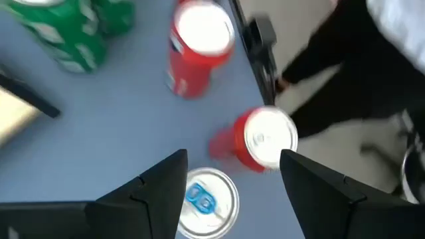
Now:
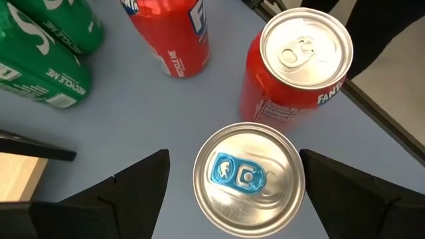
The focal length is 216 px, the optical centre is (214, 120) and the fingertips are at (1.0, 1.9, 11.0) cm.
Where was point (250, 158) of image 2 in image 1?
[211, 192]
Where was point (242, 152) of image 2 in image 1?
[208, 186]
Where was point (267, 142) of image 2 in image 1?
[225, 188]
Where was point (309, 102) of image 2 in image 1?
[257, 169]
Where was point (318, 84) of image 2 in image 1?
[266, 163]
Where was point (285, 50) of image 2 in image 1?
[259, 132]
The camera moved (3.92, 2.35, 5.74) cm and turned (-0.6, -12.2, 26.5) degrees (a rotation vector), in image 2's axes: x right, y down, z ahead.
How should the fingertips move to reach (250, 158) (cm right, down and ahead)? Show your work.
Same point in image 1: (211, 192)
Lens distortion: small
With the camera's turn undone = (211, 192) rotated by (0.6, 12.2, -26.5) degrees = (289, 175)
Parallax in x = 289 - 250 = 39 px
Pixels from centre = 289 - 214 = 75 px
Depth = (focal length × move right - pixels from centre × move ahead) / parallax = (216 × 3.92 - 75 × 5.74) / 39 = (846.72 - 430.5) / 39 = 416.22 / 39 = 10.7 cm
Right of the camera = (x - centre x) × depth / focal length = (250 - 214) × 10.7 / 216 = 1.8 cm
Down from the camera = (y - centre y) × depth / focal length = (158 - 120) × 10.7 / 216 = 1.9 cm
Offset = (right, down, depth) - fingertips = (1.8, 1.9, 10.7) - (1.0, 1.9, 11.0) = (0.8, 0.0, -0.3) cm
Between the fingers? yes
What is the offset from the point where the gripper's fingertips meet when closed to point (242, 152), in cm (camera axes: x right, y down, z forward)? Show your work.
Same point in image 1: (208, 186)
Lens distortion: small
With the camera's turn undone = (208, 186) rotated by (0.6, 12.2, -26.5) degrees = (284, 171)
Parallax in x = 284 - 242 = 42 px
Pixels from centre = 284 - 214 = 70 px
Depth = (focal length × move right - pixels from centre × move ahead) / parallax = (216 × 3.92 - 70 × 5.74) / 42 = (846.72 - 401.8) / 42 = 444.92 / 42 = 10.6 cm
Right of the camera = (x - centre x) × depth / focal length = (242 - 214) × 10.6 / 216 = 1.4 cm
Down from the camera = (y - centre y) × depth / focal length = (152 - 120) × 10.6 / 216 = 1.6 cm
Offset = (right, down, depth) - fingertips = (1.4, 1.6, 10.6) - (1.0, 1.9, 11.0) = (0.4, -0.3, -0.4) cm
Between the fingers? yes
